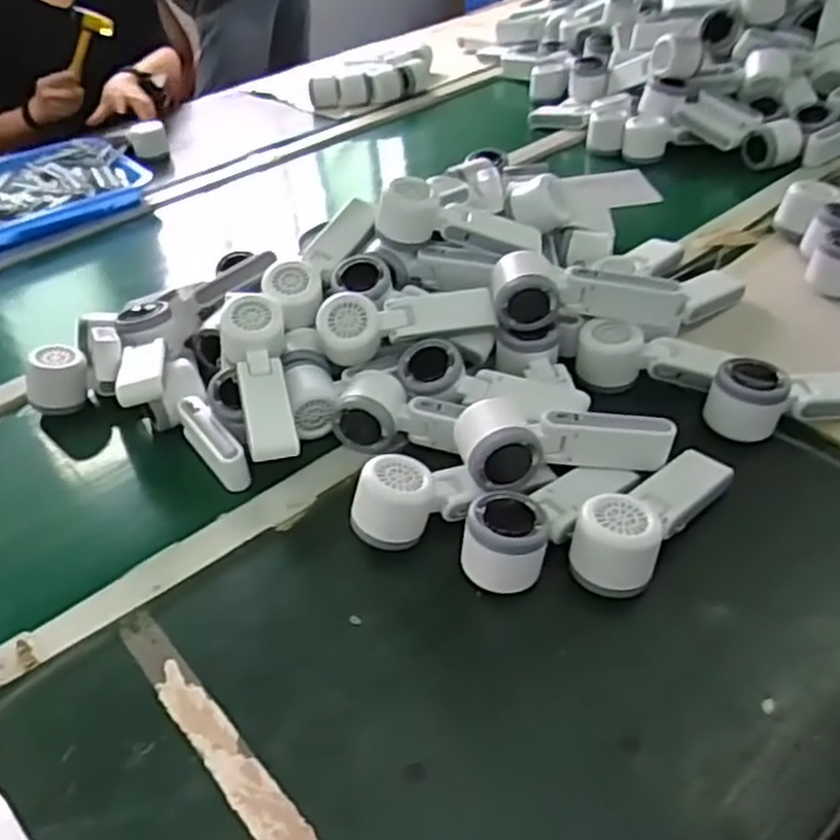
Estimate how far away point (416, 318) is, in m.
0.70
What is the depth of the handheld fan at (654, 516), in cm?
58.0
